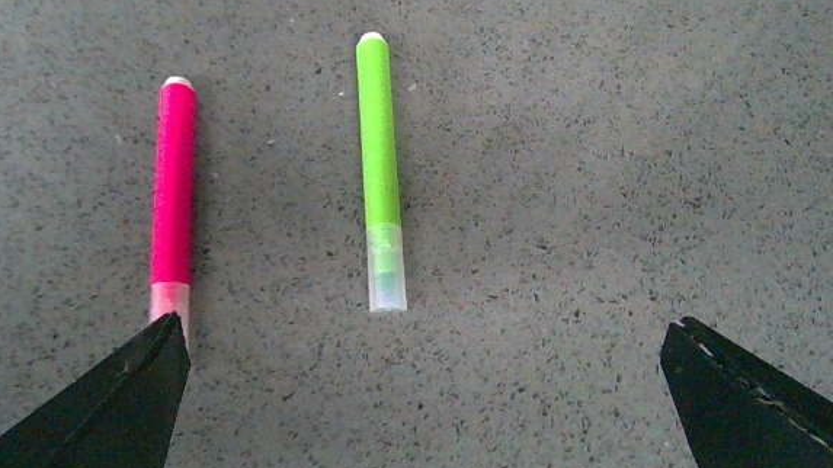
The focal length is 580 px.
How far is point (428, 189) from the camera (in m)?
0.260
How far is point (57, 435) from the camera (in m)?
0.070
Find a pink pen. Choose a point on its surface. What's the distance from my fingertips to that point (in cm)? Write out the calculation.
Where the fingertips would meet: pixel (414, 333), depth: about 10.0 cm
Pink pen: pixel (179, 98), depth: about 26.1 cm
Ahead = object depth - fingertip depth = 26.1 - 10.0 = 16.1 cm
Right of the fingertips: about -9.3 cm
Down from the fingertips: about -7.0 cm
Straight-line distance = sqrt(ahead^2 + right^2 + down^2) = sqrt(16.1^2 + (-9.3)^2 + (-7.0)^2) = 19.9 cm
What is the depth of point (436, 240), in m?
0.252
